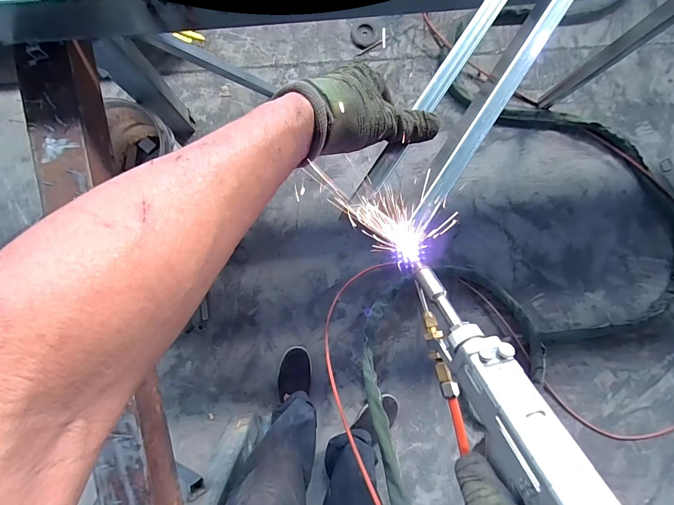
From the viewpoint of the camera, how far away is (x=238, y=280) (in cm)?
115.2

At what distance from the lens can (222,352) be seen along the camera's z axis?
1.152 m

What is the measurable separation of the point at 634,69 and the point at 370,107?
1499mm

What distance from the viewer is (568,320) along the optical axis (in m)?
1.220

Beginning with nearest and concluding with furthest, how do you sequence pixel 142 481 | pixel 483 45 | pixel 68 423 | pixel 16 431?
1. pixel 16 431
2. pixel 68 423
3. pixel 142 481
4. pixel 483 45

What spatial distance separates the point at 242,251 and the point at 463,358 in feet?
3.270

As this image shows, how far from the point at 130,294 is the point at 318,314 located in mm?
1023

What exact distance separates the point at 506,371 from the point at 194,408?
1.166 meters

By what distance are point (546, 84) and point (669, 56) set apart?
476 millimetres

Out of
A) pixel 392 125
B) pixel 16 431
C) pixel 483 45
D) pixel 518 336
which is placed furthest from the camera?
pixel 518 336

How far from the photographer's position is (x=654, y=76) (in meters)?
1.236

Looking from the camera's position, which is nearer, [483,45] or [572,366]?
[483,45]

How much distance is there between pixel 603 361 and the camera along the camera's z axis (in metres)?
1.230

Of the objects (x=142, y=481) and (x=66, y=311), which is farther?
(x=142, y=481)

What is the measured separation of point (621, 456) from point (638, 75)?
1365 mm

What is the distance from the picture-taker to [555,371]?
121.9 cm

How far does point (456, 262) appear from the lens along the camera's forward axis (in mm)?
1185

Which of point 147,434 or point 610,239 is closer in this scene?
point 147,434

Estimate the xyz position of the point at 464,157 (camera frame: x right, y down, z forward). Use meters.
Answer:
(0.131, -0.098, 0.351)

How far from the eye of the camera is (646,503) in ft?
3.992

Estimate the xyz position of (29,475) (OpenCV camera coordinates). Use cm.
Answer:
(-11.1, 8.1, 12.4)

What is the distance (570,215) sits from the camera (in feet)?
4.039

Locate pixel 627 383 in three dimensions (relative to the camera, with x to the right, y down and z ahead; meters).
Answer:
(1.048, 0.471, 1.234)
